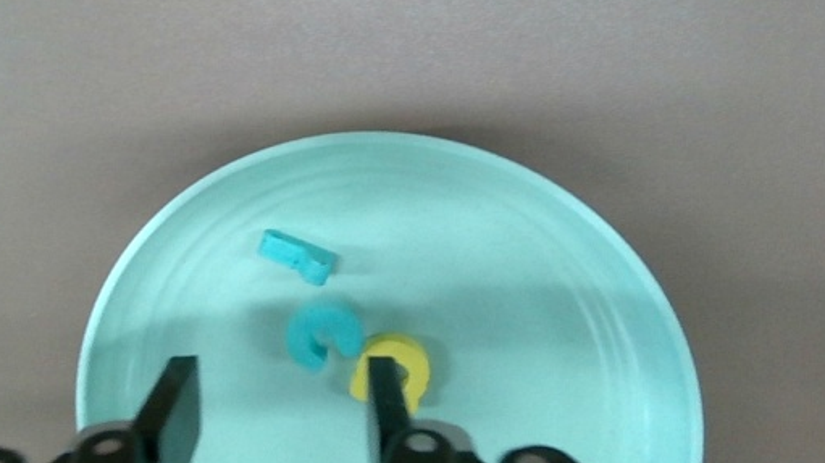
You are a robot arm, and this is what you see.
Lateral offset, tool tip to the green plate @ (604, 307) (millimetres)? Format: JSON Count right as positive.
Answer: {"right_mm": 98}
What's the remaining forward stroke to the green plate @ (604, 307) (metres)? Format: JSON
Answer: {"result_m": 0.029}
